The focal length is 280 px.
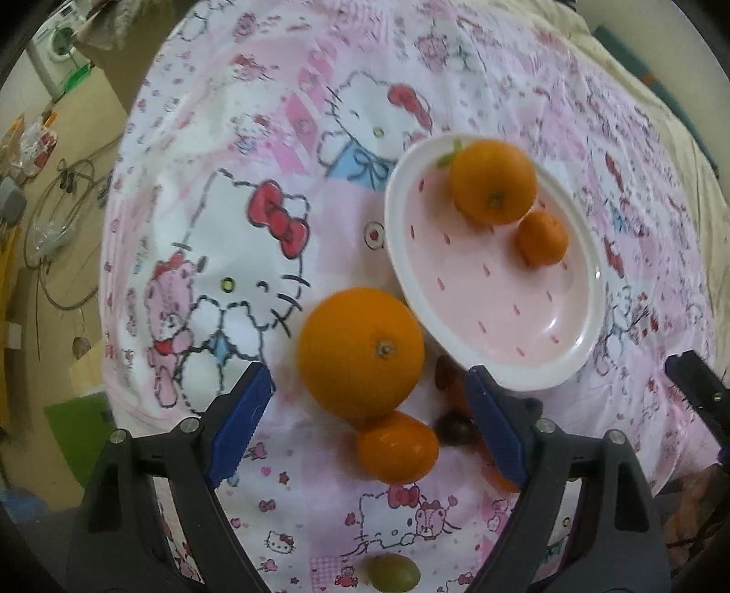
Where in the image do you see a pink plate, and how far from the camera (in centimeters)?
[501, 319], 17.9 centimeters

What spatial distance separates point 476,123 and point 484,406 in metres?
0.24

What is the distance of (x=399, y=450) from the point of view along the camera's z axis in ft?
0.39

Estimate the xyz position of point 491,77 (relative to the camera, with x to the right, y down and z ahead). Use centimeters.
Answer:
(14.7, -25.4, 23.5)

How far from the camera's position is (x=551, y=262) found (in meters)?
0.18

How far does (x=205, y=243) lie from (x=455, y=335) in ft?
0.48

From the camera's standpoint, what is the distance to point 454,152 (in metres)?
0.19

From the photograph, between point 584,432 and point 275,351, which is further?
point 584,432

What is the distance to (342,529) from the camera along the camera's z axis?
118 millimetres

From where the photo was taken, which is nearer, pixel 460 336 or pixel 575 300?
pixel 460 336

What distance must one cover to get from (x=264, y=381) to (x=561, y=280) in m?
0.23

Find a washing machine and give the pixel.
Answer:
(59, 46)

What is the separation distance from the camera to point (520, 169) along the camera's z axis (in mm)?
150

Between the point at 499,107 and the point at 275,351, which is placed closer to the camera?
the point at 275,351

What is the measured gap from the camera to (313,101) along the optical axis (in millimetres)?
171

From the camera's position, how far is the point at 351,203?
168 millimetres

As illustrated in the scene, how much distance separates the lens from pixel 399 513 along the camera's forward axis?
0.427ft

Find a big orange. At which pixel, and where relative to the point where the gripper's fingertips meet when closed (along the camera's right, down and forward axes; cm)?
(360, 351), offset (-0.2, -1.2, -2.0)

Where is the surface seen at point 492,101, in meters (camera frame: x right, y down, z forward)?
(0.126, -0.193, 0.214)

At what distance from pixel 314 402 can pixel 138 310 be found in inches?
4.70

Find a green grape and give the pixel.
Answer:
(394, 572)
